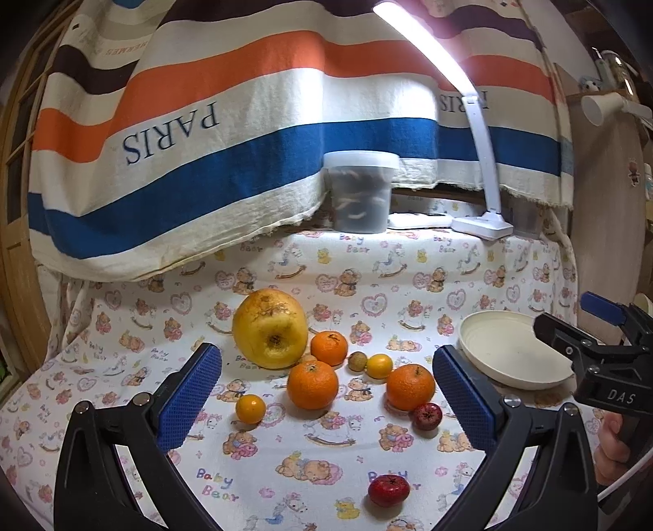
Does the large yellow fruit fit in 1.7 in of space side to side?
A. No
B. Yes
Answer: A
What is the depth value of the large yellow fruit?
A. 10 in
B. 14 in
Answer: A
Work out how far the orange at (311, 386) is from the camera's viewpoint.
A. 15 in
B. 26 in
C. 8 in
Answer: C
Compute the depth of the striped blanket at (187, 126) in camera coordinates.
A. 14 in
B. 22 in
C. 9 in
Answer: C
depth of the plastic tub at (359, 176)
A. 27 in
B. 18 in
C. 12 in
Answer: C
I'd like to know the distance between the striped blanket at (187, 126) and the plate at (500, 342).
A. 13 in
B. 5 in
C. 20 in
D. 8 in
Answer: C
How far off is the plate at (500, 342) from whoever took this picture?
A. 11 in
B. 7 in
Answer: A
